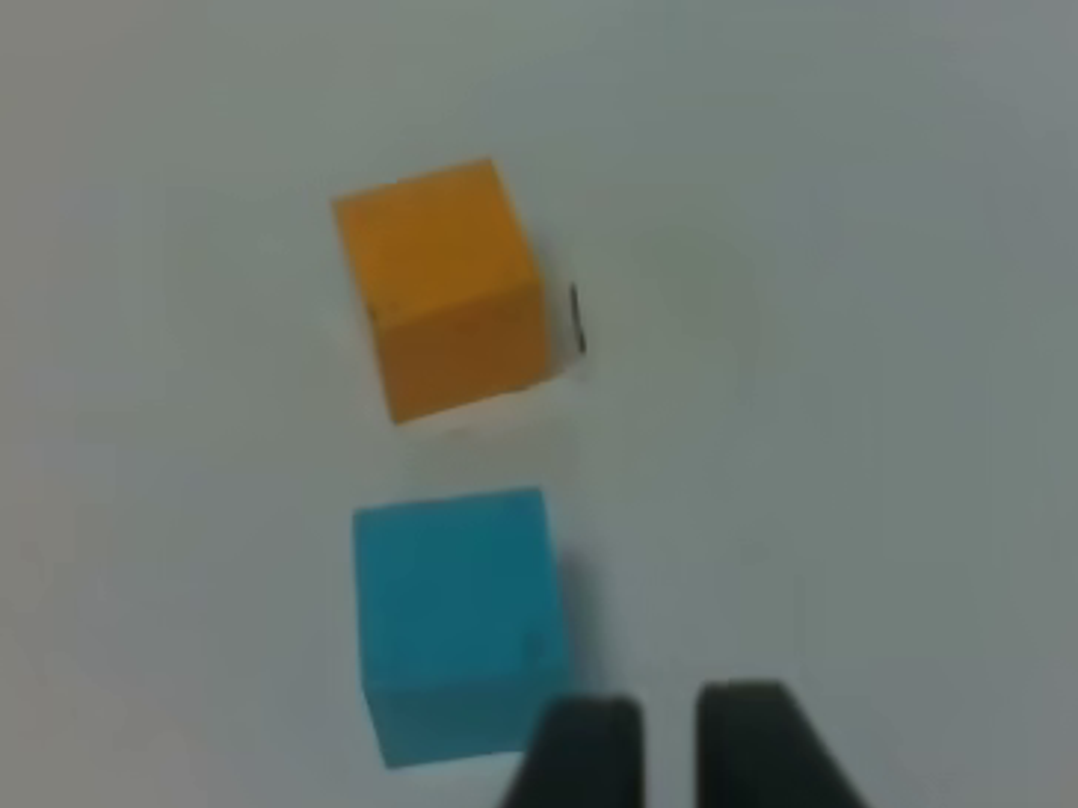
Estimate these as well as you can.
Is the orange cube @ <439, 250> slimmer than 0.06 m? Reply YES or NO. YES
Tell me if the blue block @ <457, 578> is up or down from the orange cube @ <439, 250> in this photo. down
In the robot's view, is the blue block @ <457, 578> narrower than 0.05 m? Reply YES or NO. YES
